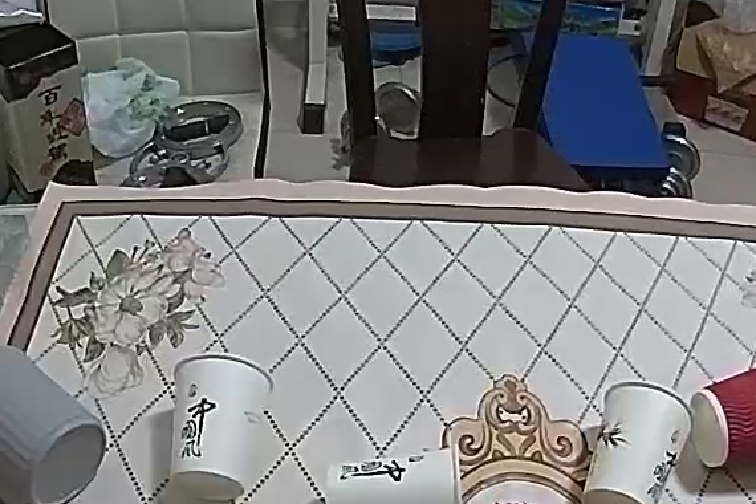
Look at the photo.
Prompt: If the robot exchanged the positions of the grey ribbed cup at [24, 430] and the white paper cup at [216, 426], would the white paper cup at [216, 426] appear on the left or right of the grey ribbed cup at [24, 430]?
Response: left

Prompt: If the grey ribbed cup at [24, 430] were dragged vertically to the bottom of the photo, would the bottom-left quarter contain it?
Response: yes

